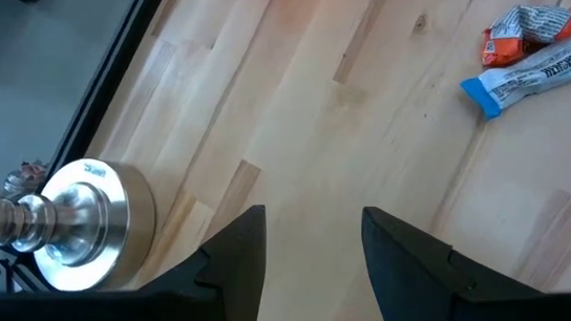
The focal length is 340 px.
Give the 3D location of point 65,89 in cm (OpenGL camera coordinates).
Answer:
(-112.5, 36.2, -171.9)

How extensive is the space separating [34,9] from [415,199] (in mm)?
2435

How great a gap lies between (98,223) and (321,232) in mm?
198

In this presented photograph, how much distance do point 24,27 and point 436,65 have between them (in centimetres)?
241.3

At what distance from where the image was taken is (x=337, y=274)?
0.26 meters

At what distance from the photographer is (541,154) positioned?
22.7 cm

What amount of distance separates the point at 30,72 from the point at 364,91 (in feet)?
7.14

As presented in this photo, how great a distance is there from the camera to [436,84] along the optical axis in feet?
0.85

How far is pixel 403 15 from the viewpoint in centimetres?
27.9

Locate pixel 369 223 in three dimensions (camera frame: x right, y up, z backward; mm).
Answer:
(24, -18, -98)

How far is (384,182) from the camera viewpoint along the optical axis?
26.0cm

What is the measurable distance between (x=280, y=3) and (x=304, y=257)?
234mm

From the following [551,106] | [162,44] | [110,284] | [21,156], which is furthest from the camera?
[21,156]

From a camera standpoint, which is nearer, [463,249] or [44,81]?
[463,249]

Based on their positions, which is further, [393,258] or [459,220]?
[459,220]

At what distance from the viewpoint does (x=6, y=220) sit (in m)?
0.25

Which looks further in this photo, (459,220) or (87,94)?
(87,94)

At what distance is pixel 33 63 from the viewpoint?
184.8 centimetres

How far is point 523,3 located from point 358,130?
0.15 meters

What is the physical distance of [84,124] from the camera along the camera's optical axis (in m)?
0.37

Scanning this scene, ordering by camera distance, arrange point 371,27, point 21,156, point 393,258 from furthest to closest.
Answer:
point 21,156 → point 371,27 → point 393,258

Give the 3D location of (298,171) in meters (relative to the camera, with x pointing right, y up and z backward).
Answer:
(0.011, -0.009, -0.286)

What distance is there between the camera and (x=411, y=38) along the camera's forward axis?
0.895ft
